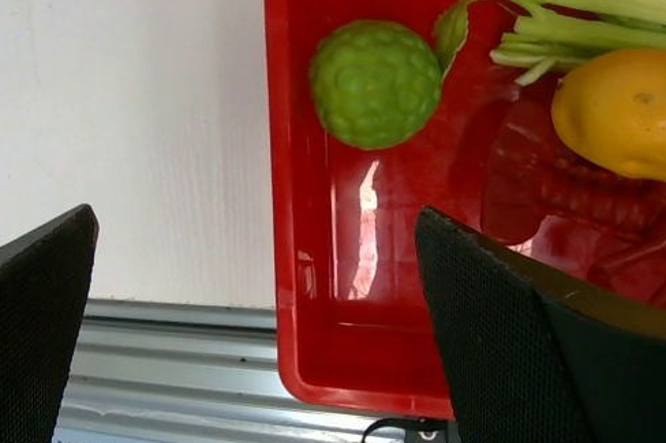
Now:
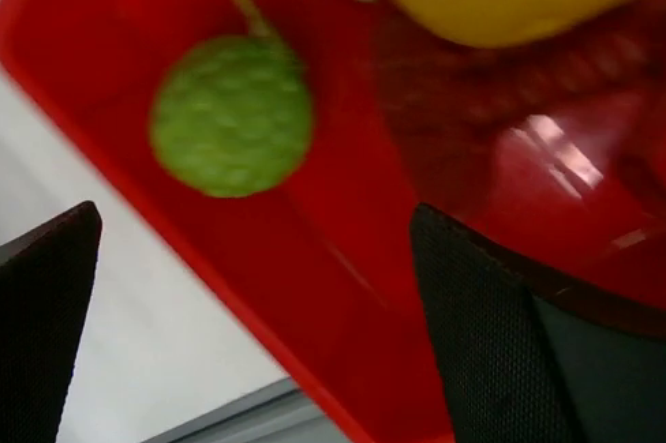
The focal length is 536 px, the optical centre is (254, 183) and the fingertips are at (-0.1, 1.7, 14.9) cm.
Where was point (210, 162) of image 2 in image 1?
[361, 99]
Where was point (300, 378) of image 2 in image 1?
[285, 294]
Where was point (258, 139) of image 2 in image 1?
[402, 109]
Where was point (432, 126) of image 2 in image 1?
[519, 180]
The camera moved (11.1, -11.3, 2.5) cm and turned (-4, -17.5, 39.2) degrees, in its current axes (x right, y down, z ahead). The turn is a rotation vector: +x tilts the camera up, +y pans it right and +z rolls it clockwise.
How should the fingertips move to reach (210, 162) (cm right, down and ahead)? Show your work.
Same point in image 1: (361, 99)
Lens distortion: small
With the camera's turn undone = (361, 99) rotated by (4, 17.5, -39.2) degrees = (434, -59)
Disparity in x = 434 - 210 = 224 px
Pixels from centre = 434 - 254 = 180 px
Depth = (focal length · move right - pixels from centre · move ahead) / disparity = (536 · 11.1 - 180 · 2.5) / 224 = (5949.6 - 450) / 224 = 5499.6 / 224 = 24.6 cm
Right of the camera = (x - centre x) · depth / focal length = (210 - 254) · 24.6 / 536 = -2.0 cm
Down from the camera = (y - centre y) · depth / focal length = (162 - 183) · 24.6 / 536 = -1.0 cm
From the fingertips = (right, down, depth) - fingertips = (-2.0, -1.0, 24.6) - (-0.1, 1.7, 14.9) = (-1.9, -2.7, 9.7) cm
Between the fingers? no
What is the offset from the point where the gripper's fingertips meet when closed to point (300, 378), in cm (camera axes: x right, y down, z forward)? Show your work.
Same point in image 1: (285, 294)
Lens distortion: small
With the camera's turn undone = (285, 294) rotated by (4, 17.5, -39.2) degrees = (501, 161)
Disparity in y = 161 - 378 = -217 px
Pixels from centre = 161 - 183 = -22 px
Depth = (focal length · move down - pixels from centre · move ahead) / disparity = (536 · (-11.3) - (-22) · 2.5) / (-217) = (-6056.8 - (-55)) / (-217) = -6001.8 / (-217) = 27.7 cm
Right of the camera = (x - centre x) · depth / focal length = (300 - 254) · 27.7 / 536 = 2.4 cm
Down from the camera = (y - centre y) · depth / focal length = (378 - 183) · 27.7 / 536 = 10.1 cm
From the fingertips = (right, down, depth) - fingertips = (2.4, 10.1, 27.7) - (-0.1, 1.7, 14.9) = (2.5, 8.4, 12.8) cm
Between the fingers? no
